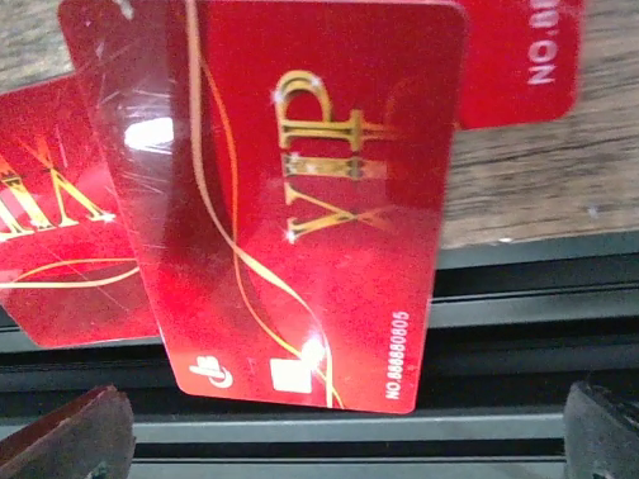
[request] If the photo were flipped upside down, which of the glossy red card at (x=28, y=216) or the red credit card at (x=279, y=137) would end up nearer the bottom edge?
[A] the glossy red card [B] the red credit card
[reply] B
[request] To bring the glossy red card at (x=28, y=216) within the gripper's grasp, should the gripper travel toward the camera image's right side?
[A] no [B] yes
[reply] A
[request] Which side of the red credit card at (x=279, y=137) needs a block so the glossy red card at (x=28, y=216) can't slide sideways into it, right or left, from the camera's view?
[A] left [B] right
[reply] A
